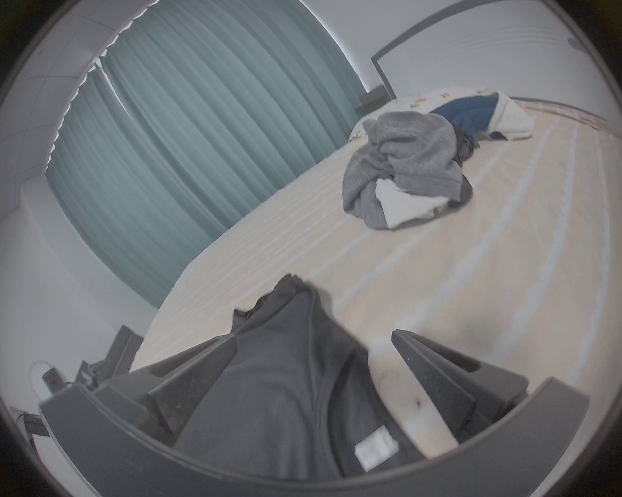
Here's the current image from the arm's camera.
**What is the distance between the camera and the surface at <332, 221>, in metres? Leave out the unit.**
0.364

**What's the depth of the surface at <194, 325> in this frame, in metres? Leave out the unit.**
0.384

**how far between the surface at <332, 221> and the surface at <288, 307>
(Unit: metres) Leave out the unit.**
0.212

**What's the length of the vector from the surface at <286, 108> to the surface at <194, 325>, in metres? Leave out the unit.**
1.449

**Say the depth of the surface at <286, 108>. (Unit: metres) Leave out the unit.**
1.066

